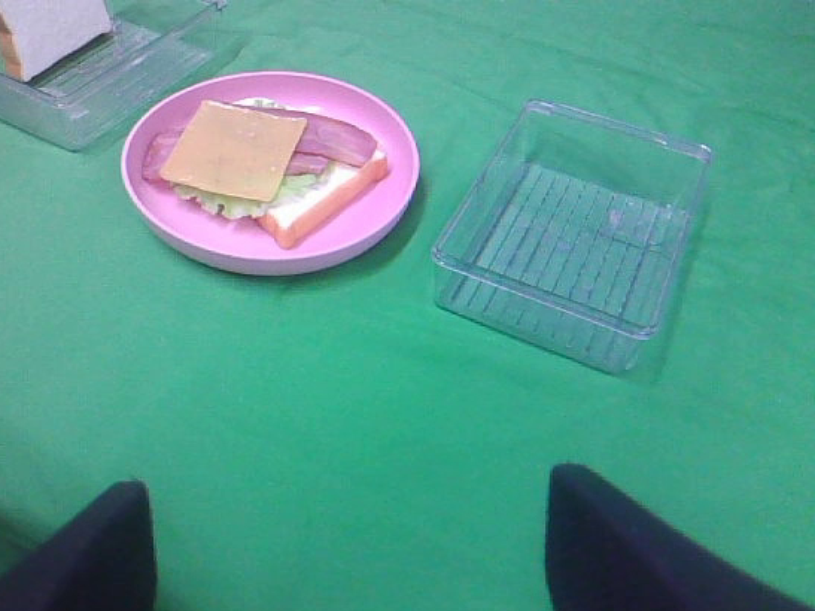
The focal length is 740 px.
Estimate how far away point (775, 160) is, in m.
0.57
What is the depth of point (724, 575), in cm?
8.4
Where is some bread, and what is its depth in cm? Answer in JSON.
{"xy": [288, 222], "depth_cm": 48.0}
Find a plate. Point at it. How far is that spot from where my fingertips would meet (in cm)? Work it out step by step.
Where the fingertips would meet: pixel (340, 523), depth ~ 12.0 cm
Plate: pixel (239, 246), depth ~ 48.6 cm
Ahead = object depth - fingertip depth = 48.6 - 12.0 = 36.6 cm
Right of the fingertips ~ -6.6 cm
Down from the fingertips ~ -8.6 cm
Straight-line distance = sqrt(ahead**2 + right**2 + down**2) = sqrt(36.6**2 + (-6.6)**2 + (-8.6)**2) = 38.2 cm
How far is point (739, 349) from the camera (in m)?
0.45
